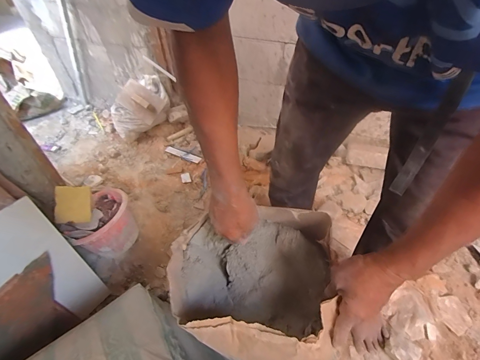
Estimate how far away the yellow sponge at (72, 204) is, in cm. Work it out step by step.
Edges: (55, 204), (91, 204)
True size ≈ 12.8 cm
Size in the image = 91 − 55 = 36 px
Focal length ≈ 280 px
Depth = focal length × true size / size in the image = 280 × 12.8 / 36 = 99.6 cm
